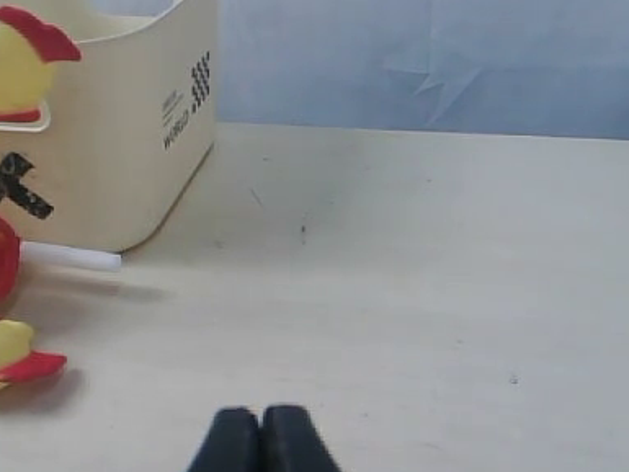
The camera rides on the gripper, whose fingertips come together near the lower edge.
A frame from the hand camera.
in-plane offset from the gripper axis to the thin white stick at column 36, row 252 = 0.14 meters to the left; 0.11 meters down.
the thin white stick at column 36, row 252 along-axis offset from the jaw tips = 0.37 meters.
